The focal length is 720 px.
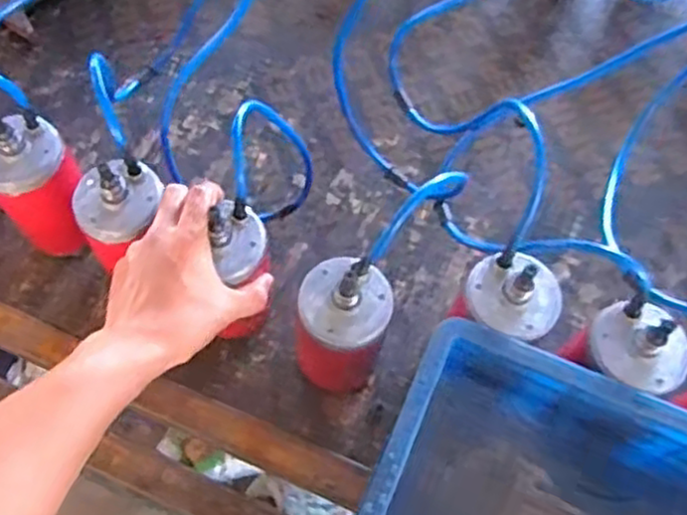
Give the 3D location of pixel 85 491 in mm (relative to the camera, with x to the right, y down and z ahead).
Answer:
(-494, 449, 1356)

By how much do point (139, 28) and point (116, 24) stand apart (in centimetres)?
2.6

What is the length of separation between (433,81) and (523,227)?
0.33 m

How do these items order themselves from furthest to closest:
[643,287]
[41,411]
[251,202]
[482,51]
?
[482,51], [251,202], [643,287], [41,411]

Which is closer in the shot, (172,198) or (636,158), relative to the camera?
(172,198)

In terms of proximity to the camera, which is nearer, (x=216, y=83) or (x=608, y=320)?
(x=608, y=320)

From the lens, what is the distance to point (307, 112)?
30.91 inches

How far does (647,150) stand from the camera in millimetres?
790

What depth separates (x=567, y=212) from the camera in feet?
2.47

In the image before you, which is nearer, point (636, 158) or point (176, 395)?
point (176, 395)

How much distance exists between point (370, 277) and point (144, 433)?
0.97 metres

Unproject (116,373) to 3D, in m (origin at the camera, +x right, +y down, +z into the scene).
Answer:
(-0.149, 0.076, 0.465)

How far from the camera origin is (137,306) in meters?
0.52

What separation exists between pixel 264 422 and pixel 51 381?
9.54 inches

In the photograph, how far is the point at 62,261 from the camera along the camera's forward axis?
0.70 m

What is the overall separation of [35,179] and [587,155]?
21.76 inches

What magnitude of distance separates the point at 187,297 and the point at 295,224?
0.753 feet

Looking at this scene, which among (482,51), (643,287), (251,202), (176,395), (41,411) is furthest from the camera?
(482,51)

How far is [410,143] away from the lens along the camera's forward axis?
0.78m

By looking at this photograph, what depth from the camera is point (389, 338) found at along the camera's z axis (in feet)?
2.25

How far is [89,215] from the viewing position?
57.5cm

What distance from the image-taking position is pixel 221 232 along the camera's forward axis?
0.56m

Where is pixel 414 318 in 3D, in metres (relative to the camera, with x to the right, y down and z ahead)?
(0.068, 0.059, 0.701)
